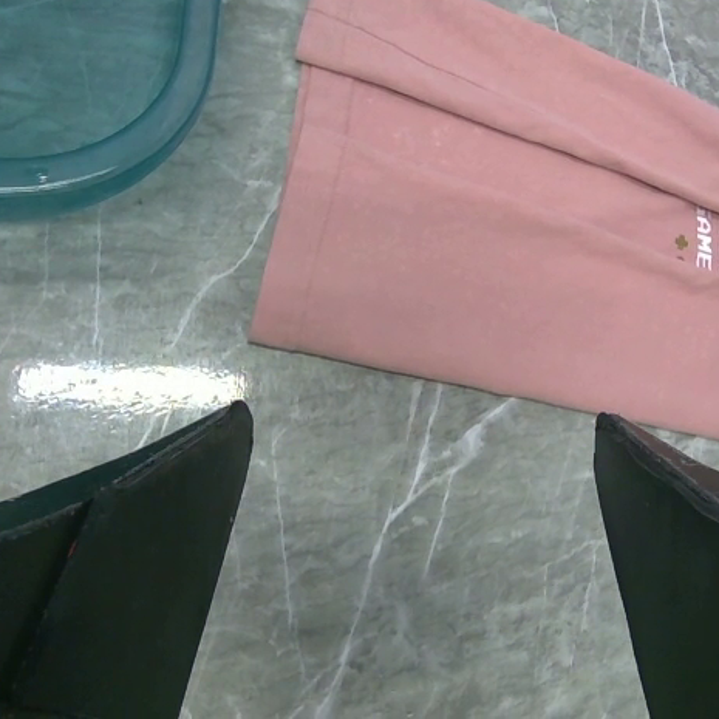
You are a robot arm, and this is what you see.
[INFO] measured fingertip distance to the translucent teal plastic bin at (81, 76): 29.3 centimeters
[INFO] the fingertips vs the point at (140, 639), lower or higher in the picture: higher
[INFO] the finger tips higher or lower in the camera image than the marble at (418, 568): higher
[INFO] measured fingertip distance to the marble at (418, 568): 20.6 centimeters
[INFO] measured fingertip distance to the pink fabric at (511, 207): 26.4 centimeters
